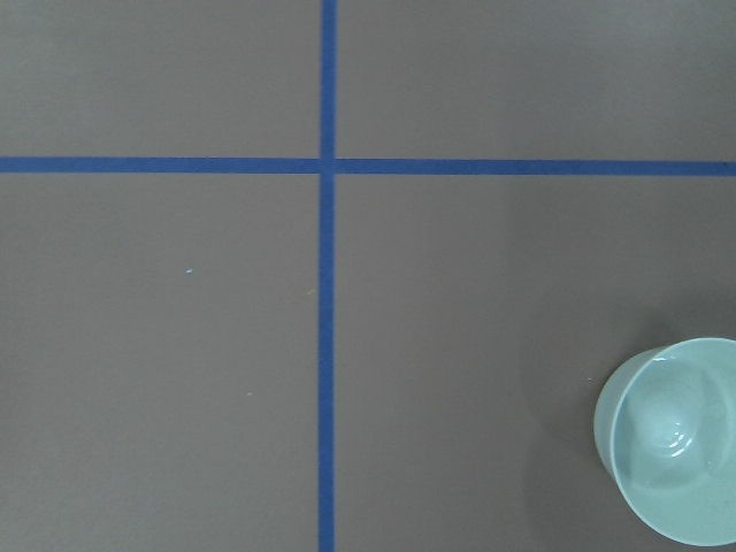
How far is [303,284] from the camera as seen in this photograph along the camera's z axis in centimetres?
34.4

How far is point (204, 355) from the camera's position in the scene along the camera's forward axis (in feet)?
1.11

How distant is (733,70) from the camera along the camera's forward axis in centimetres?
36.3

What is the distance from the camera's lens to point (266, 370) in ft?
1.12

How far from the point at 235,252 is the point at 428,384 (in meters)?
0.15

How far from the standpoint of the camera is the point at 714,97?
0.36 metres

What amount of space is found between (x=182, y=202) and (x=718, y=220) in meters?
0.36

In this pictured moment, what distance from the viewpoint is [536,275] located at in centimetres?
35.2

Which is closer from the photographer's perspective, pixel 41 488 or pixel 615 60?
pixel 41 488

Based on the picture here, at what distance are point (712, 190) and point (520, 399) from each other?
0.632 ft

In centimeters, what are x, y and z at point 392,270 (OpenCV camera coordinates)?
(1.6, -0.5, 34.7)

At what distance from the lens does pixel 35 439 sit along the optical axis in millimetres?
333

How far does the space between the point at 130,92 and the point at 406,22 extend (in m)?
0.18

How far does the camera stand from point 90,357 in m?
0.34

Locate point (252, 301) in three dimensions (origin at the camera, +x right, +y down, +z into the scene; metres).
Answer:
(-0.074, 0.015, 0.342)

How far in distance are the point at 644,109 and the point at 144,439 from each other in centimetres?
39.2

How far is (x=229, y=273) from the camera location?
342 mm

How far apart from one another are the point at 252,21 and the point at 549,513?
0.38 metres

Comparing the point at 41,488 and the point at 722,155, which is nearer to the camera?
the point at 41,488

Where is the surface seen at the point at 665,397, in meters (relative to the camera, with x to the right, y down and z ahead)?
(0.195, 0.078, 0.350)

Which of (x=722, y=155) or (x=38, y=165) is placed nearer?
(x=38, y=165)
